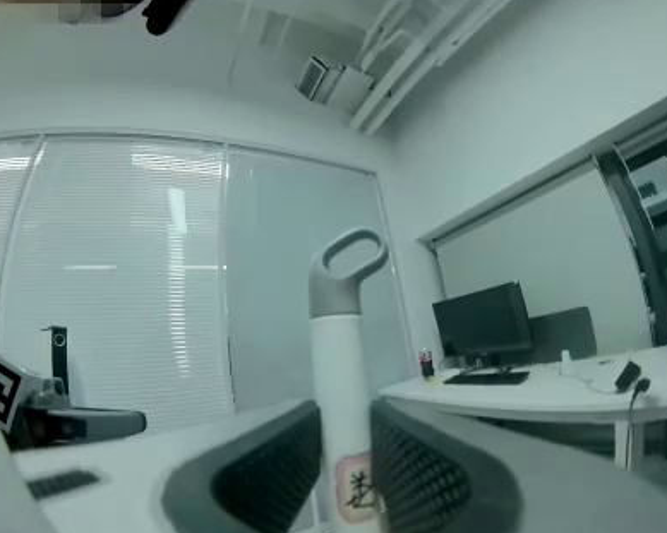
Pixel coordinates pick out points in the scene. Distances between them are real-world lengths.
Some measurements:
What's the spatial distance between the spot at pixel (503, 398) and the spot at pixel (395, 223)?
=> Around 4.6 feet.
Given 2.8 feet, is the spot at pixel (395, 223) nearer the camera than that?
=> no
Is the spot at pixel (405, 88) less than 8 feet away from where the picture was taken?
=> yes
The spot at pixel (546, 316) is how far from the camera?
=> About 3.4 feet from the camera.
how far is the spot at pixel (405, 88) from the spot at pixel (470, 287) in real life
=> I get 5.0 feet.
